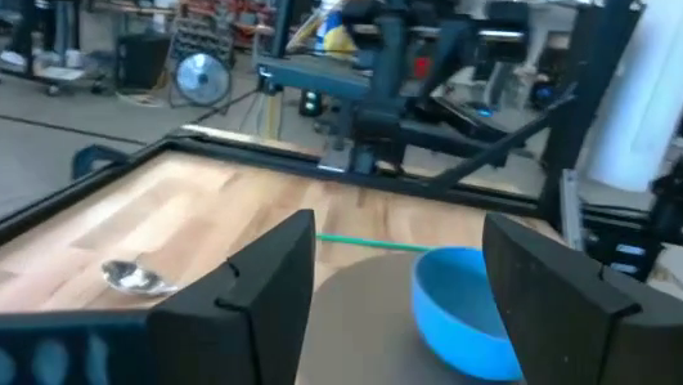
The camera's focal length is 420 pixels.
So is the bowl at (441, 281) left of the fingers, or right of them? Reply in plain English. -> The bowl at (441, 281) lies to the gripper's right.
Sideways, where's the spoon compared to the fingertips in mm? Reply in plain English. -> The side offset from the fingertips to the spoon works out to 206 mm to the left.
Looking down the gripper's axis, how far ahead of the tips is the spoon in mm? Reply in plain English. -> The along-axis distance from the fingertips to the spoon works out to 196 mm.
